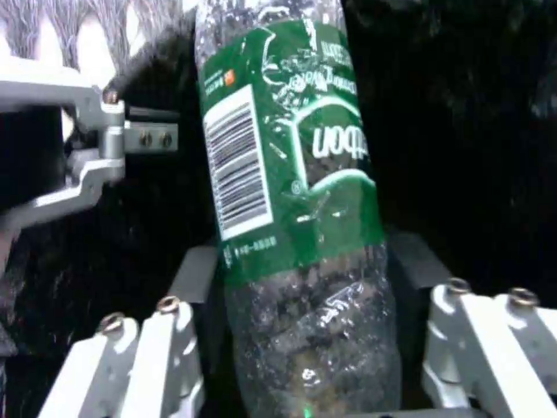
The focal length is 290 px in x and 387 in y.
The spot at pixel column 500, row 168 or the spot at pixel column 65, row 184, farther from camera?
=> the spot at pixel column 500, row 168
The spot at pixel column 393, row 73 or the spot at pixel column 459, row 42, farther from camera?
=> the spot at pixel column 393, row 73
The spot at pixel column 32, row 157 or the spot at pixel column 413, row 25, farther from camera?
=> the spot at pixel column 413, row 25
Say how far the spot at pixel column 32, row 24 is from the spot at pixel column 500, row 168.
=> approx. 46.9 cm
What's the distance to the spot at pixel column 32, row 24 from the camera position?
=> approx. 33.8 cm
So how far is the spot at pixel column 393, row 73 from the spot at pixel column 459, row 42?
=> approx. 3.5 cm
